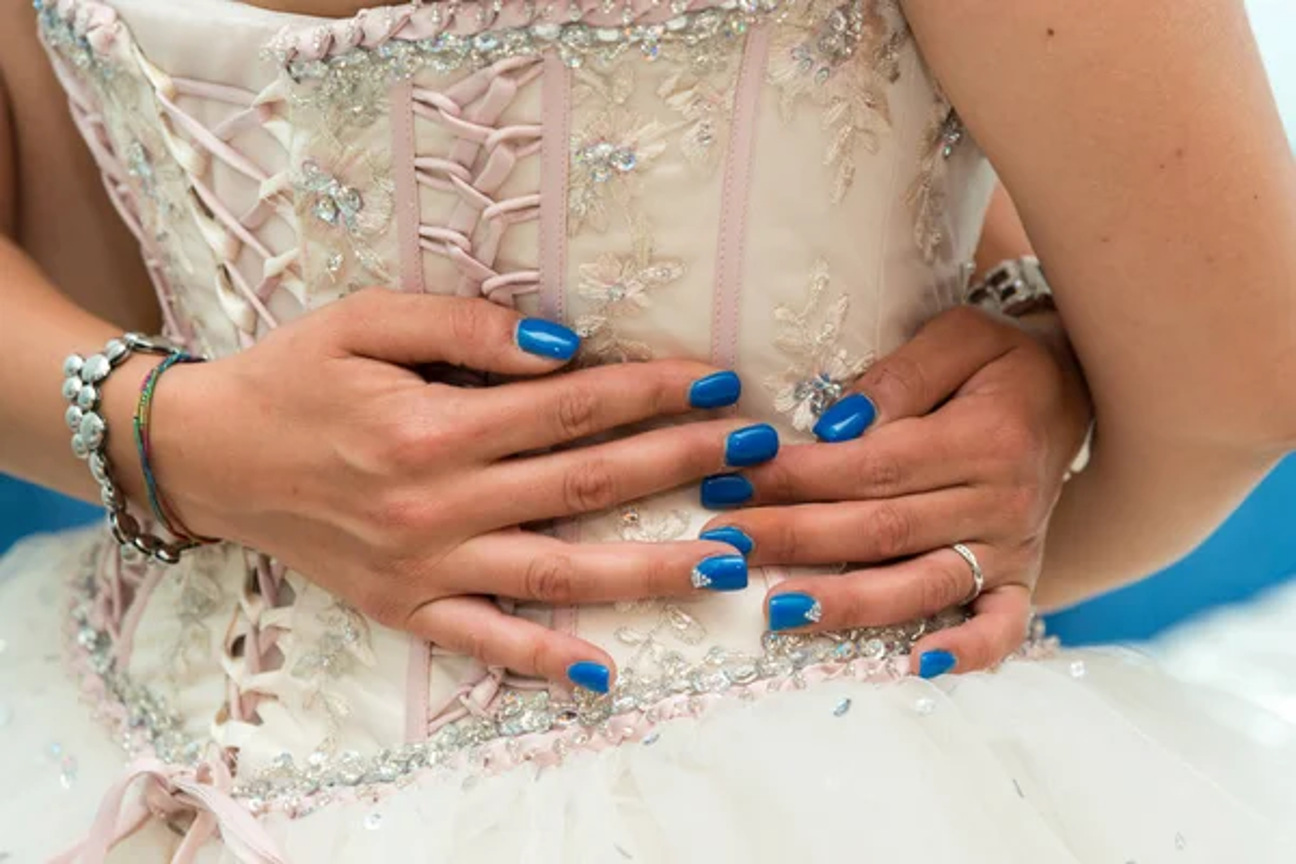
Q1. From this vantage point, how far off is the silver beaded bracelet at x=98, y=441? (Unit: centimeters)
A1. 57.7 cm

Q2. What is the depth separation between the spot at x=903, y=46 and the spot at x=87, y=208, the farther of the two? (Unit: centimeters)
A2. 15.0 cm

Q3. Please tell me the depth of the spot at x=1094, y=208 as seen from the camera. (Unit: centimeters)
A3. 50.4 cm

